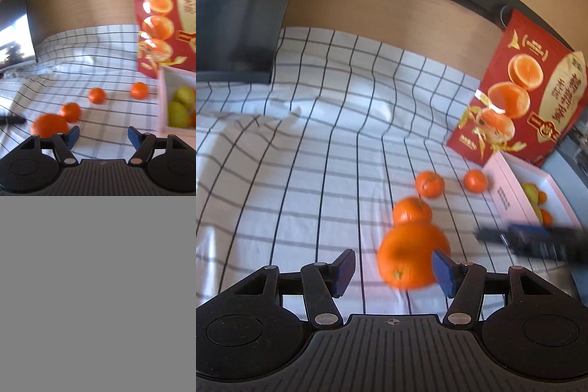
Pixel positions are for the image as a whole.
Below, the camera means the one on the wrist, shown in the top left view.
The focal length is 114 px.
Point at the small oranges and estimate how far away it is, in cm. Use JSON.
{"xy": [71, 111], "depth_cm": 23.6}
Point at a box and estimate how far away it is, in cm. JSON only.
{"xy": [163, 105], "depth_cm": 17.9}
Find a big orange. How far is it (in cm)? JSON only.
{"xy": [49, 125], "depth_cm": 18.8}
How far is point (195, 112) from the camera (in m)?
0.183
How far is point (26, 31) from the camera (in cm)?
29.4
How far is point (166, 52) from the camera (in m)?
0.252
